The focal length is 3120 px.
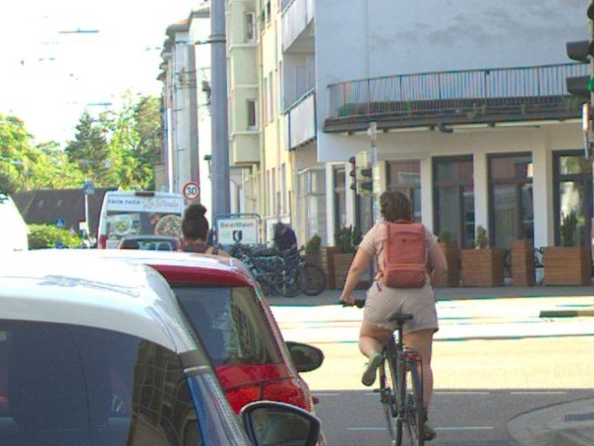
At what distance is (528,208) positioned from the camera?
79.3 meters

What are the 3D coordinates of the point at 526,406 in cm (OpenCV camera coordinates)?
(193, 153, 2625)

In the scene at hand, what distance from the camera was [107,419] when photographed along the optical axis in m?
5.73

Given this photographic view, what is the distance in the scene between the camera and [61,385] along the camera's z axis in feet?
19.0

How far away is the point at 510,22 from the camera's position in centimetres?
7410

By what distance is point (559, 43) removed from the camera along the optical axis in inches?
2920

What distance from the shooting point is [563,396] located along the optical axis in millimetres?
27367

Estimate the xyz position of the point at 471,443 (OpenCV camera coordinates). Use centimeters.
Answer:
(127, 159, 2265)

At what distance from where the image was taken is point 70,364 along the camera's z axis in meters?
5.92

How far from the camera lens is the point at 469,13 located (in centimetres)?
7405

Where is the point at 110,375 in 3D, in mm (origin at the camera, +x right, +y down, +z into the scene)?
(-346, 282, 5812)

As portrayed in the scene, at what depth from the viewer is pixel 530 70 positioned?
243ft
